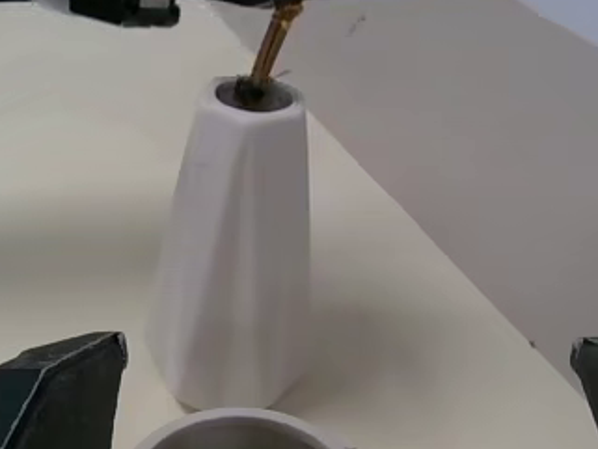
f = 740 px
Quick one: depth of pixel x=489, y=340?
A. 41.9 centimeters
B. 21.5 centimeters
A
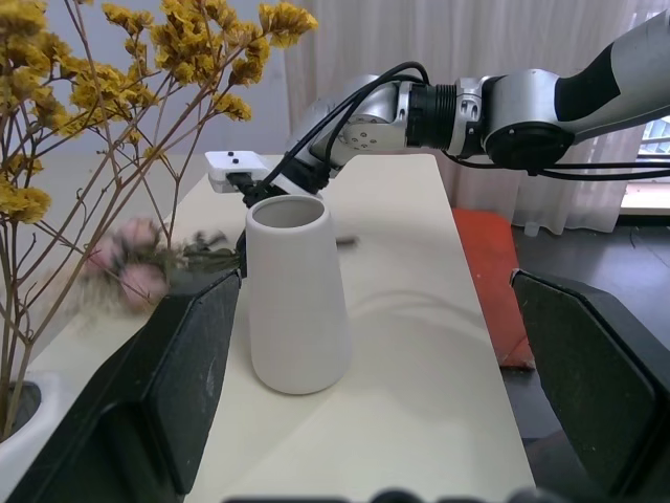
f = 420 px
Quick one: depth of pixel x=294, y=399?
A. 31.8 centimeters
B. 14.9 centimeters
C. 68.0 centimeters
A
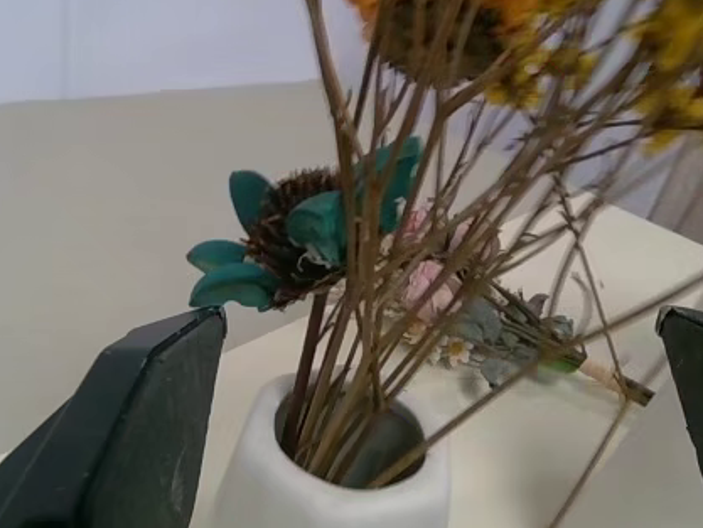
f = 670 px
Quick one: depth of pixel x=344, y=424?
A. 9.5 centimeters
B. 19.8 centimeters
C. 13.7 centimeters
C
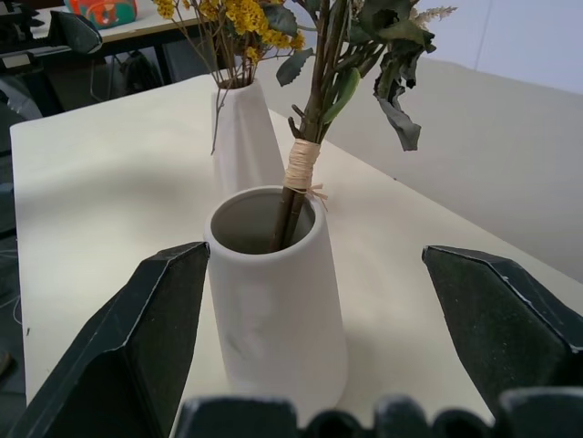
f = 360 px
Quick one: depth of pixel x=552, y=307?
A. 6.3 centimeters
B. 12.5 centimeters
A
